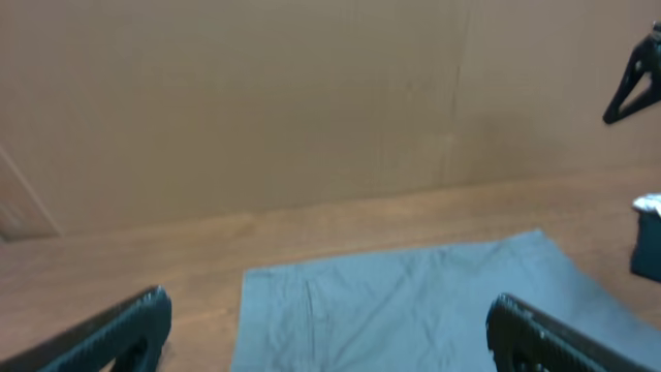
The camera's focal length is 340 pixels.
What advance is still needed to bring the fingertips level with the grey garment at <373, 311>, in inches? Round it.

~11 inches

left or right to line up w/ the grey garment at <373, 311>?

right

